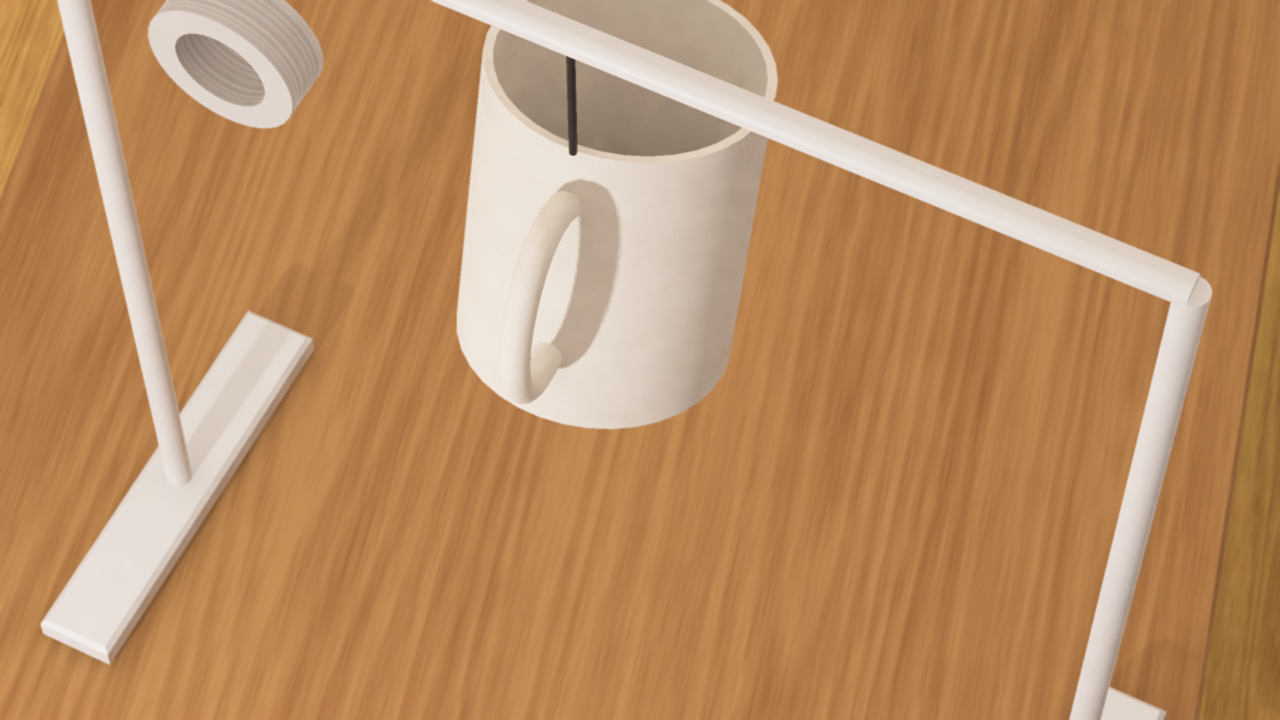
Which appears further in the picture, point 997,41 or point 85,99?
point 997,41

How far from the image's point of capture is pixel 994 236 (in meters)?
1.459

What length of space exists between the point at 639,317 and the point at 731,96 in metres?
0.128

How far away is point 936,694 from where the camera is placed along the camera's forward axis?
4.423 feet

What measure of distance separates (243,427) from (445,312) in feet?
0.329

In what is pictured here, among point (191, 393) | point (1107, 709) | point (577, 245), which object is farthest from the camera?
point (191, 393)

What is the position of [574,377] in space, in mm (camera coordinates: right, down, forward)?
(-21, 6, 1117)

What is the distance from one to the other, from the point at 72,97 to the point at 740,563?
0.360 metres

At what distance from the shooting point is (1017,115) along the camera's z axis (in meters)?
1.491

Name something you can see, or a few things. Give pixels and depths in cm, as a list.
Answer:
- mug [610,227]: 107.1 cm

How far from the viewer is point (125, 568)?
1362 mm

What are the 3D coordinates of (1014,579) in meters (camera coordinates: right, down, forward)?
(0.147, 0.086, 1.374)

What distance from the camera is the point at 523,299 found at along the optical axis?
105.4cm

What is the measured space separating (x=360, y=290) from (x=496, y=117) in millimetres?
381

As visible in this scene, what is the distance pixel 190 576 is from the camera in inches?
54.10

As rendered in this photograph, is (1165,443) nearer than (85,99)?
Yes

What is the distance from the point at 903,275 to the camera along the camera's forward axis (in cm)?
144.8

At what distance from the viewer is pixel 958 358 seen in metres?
1.427
